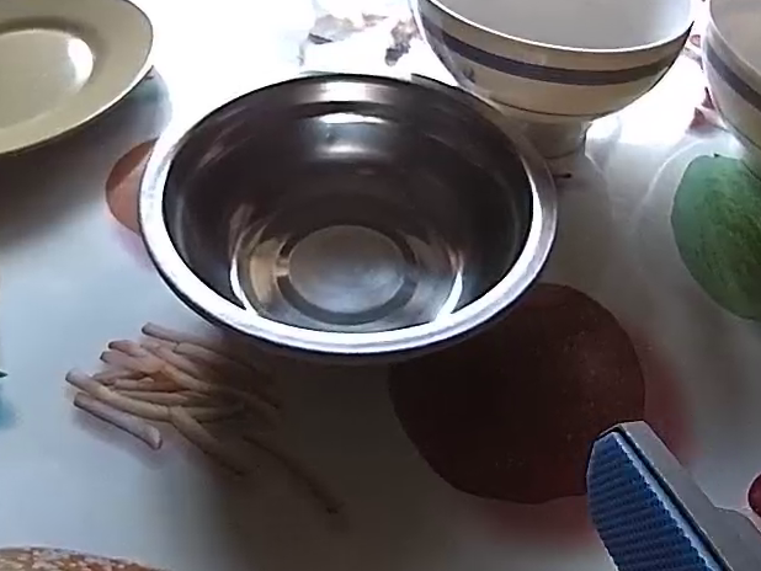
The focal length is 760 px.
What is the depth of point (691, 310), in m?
0.23
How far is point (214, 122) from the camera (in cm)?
26.2
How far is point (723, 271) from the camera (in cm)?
24.6
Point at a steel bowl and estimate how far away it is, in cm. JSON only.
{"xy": [328, 215], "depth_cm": 27.2}
